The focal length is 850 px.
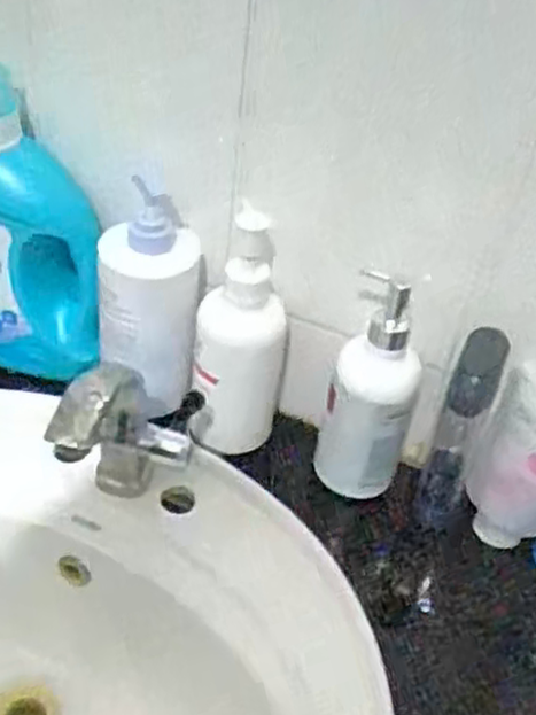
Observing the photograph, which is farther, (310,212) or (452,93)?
(310,212)

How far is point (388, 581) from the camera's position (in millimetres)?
709

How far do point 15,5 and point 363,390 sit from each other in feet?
1.368

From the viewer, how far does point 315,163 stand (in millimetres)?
657

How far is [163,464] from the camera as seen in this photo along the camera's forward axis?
0.665m

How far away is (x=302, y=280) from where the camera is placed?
677mm

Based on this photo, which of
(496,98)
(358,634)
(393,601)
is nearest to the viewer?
(496,98)

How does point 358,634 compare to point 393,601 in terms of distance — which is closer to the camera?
point 358,634

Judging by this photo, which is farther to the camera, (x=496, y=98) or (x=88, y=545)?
(x=88, y=545)

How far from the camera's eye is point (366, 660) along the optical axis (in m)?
0.599

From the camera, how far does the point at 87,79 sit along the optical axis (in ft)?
2.362

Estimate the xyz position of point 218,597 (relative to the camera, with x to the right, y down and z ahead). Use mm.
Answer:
(-37, 181, 649)

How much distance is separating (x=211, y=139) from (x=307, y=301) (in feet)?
0.656

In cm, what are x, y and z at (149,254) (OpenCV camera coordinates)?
(-9.4, -8.2, 67.2)

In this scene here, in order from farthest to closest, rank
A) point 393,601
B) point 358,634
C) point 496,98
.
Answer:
point 393,601, point 358,634, point 496,98

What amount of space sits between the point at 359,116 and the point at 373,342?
6.45 inches

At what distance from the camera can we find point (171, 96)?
2.412 feet

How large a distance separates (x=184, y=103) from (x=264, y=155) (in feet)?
0.367

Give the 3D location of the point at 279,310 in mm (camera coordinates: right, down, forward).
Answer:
(9, -37, 672)

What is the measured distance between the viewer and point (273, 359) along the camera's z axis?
697 mm

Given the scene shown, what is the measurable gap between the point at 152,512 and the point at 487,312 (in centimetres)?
29.9

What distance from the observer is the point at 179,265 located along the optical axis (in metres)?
0.658

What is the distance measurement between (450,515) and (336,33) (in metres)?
0.384
